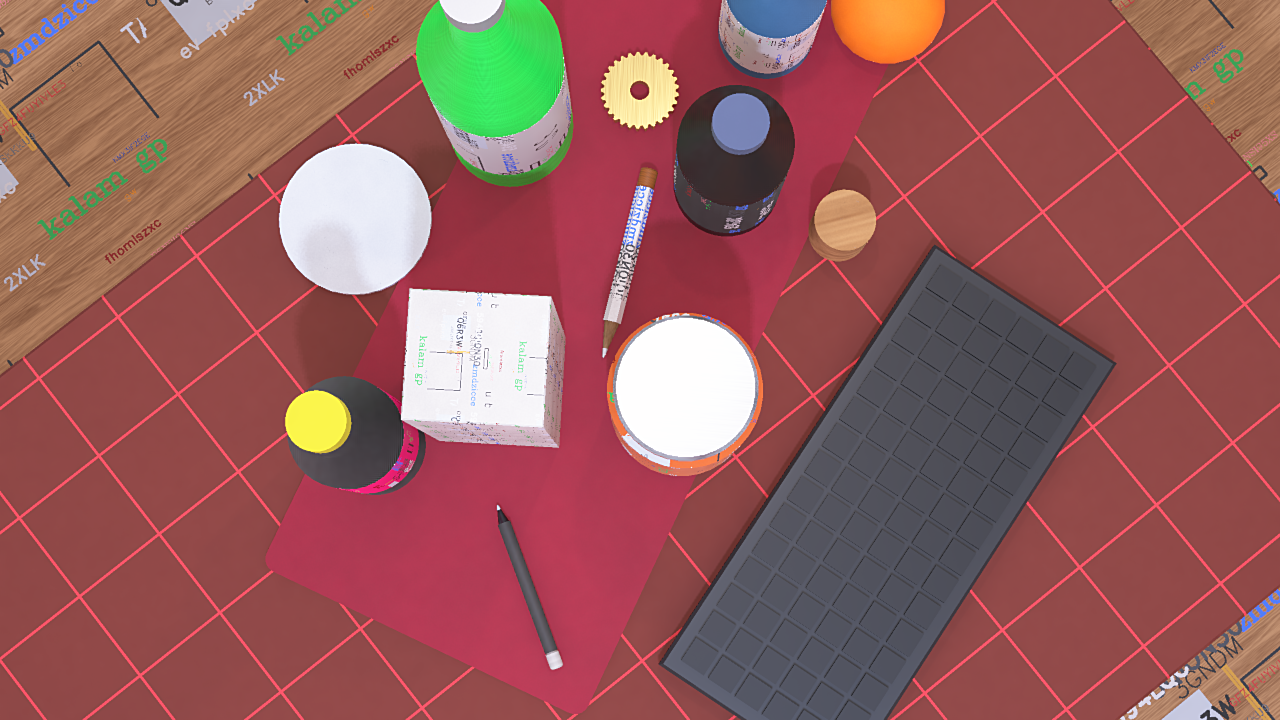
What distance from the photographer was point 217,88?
2.116 meters

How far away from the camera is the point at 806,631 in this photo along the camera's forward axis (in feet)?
3.989

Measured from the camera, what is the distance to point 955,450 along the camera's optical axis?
122.3cm

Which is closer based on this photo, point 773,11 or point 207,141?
point 773,11

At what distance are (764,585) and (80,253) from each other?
3.673 ft

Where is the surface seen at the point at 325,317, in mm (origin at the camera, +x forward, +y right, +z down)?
(1247, -191, -26)

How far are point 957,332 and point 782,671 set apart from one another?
0.227m

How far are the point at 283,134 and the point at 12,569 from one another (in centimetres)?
94.8

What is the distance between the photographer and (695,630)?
1.216 metres

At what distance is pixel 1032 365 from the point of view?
1.227 meters

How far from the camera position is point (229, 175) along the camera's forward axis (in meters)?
2.108

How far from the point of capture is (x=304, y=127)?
211.3cm

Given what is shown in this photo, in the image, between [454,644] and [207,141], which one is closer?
[454,644]

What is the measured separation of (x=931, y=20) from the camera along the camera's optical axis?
3.969 feet

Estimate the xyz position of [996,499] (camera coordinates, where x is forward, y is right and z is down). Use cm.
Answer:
(122.0, 21.1, 8.3)

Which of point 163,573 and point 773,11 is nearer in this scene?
point 773,11

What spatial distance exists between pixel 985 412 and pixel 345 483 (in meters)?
0.387
